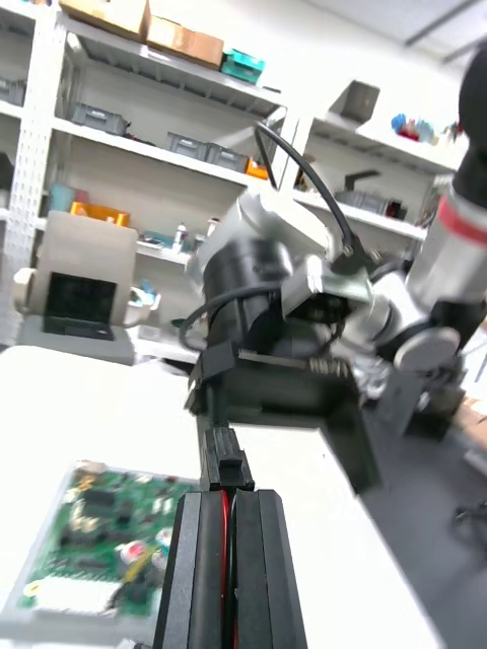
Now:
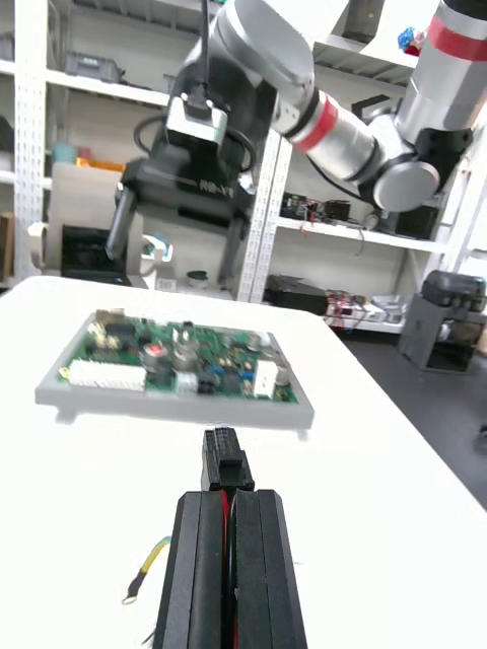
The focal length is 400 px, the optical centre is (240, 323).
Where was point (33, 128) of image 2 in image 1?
[33, 170]
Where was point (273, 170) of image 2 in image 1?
hidden
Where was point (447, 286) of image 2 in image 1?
hidden
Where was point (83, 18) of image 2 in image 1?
[96, 72]
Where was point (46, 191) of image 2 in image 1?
[38, 231]
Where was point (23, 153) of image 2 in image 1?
[20, 193]
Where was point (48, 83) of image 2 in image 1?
[53, 130]
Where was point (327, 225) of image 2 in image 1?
hidden
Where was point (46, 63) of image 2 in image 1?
[54, 111]
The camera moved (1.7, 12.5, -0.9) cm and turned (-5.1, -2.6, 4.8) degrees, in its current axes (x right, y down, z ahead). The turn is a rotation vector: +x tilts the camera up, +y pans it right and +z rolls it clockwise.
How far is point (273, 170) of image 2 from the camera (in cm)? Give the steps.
Same point in image 1: hidden, so can't triangulate
Depth ≈ 227.4 cm
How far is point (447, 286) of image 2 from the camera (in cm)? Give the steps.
Same point in image 1: hidden, so can't triangulate
Depth ≈ 252.5 cm
